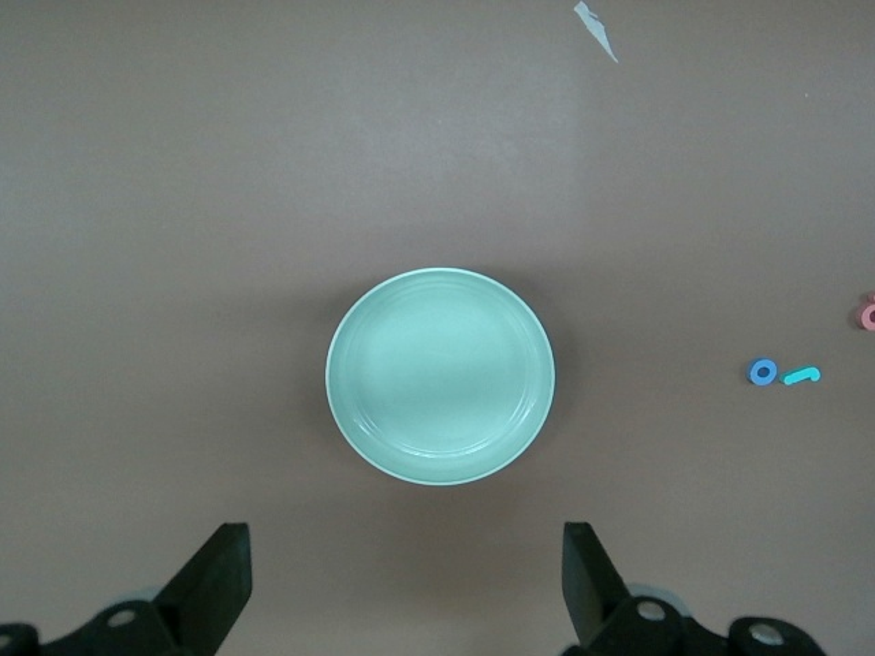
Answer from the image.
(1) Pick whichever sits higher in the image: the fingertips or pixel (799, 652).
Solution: The fingertips.
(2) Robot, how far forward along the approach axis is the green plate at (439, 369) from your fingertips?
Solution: 31.6 cm.
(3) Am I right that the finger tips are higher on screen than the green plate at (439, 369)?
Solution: No.
